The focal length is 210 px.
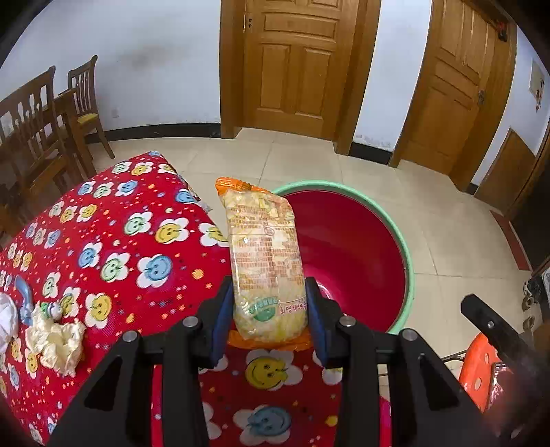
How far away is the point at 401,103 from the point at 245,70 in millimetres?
1159

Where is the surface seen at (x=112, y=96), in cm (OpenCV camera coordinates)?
(-144.3, -118.9, 121.1)

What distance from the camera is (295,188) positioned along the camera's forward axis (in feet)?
0.969

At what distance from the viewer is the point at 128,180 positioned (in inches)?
10.29

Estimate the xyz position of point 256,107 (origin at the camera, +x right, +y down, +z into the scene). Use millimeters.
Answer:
(-128, -964, 1505)

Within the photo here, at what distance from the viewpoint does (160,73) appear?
3.655 feet

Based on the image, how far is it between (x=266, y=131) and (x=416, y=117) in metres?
1.206

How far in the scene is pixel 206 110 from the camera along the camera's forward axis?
1369 millimetres

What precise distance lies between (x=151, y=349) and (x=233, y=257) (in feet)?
0.192

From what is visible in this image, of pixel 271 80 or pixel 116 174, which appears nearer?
pixel 116 174

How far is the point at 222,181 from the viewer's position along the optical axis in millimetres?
126

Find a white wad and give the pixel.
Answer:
(7, 316)

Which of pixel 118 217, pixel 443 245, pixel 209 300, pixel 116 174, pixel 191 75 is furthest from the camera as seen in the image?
pixel 191 75

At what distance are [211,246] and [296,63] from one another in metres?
1.583

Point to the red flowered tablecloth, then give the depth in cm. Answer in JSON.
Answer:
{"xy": [113, 241], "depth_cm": 18.7}

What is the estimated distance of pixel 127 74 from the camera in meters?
1.072

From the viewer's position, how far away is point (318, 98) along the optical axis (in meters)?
1.374

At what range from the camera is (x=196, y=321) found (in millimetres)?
75

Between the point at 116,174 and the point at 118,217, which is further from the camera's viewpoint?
the point at 116,174
